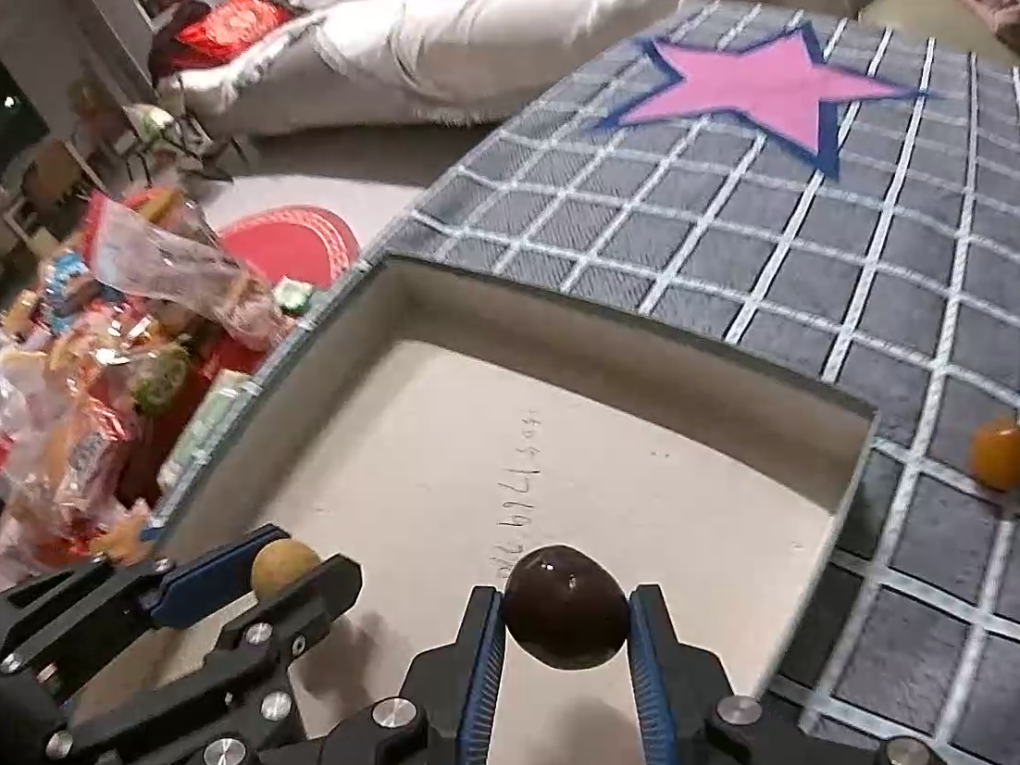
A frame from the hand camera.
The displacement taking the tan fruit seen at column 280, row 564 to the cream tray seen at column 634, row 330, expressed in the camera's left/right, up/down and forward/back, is 0.11 m to the right, 0.07 m up and 0.02 m forward.
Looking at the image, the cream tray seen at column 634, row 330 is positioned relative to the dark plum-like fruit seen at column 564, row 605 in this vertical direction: up.
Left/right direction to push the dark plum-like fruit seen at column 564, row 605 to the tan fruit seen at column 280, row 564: left.
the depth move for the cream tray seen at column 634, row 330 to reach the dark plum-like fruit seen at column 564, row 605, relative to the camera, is closer
